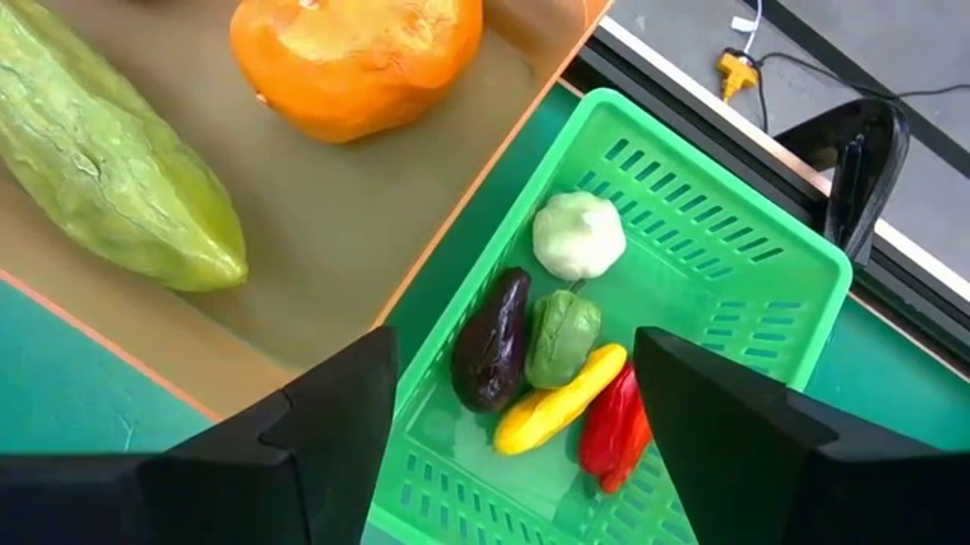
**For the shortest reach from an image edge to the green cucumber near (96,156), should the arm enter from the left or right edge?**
left

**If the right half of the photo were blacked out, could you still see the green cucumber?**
yes

